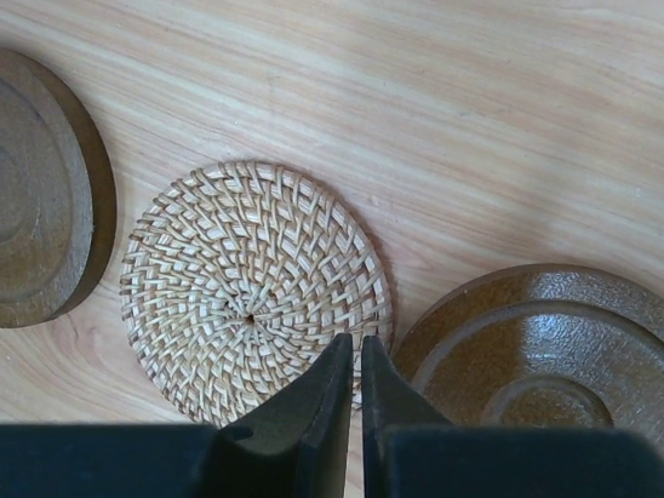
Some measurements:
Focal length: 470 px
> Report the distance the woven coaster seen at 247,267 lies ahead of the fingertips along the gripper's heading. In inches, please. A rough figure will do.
1 inch
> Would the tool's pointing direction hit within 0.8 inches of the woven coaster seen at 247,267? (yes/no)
no
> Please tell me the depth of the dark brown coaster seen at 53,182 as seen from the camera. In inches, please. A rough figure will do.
7 inches
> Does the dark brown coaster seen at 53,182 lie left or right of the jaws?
left
